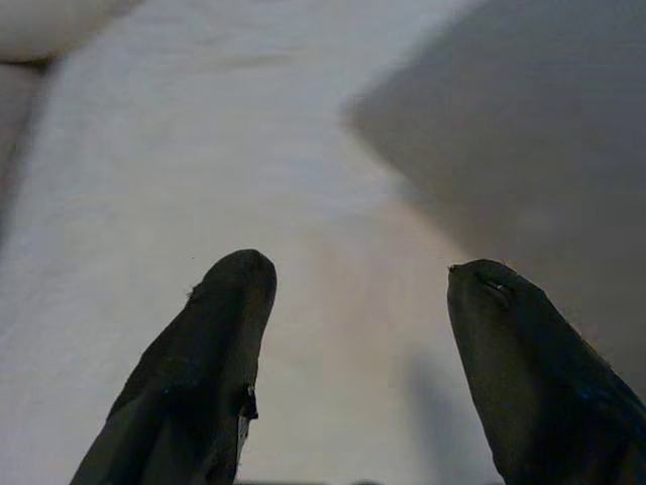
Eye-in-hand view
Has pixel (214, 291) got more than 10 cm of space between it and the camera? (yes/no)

No

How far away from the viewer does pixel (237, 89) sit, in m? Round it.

The camera is 0.46 m from pixel (237, 89).

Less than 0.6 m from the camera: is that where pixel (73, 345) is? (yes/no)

Yes

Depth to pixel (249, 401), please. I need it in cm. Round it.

8 cm from the camera.

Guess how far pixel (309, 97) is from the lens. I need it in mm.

Estimated at 391 mm.

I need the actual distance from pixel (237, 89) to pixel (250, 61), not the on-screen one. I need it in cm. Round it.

Estimated: 5 cm.

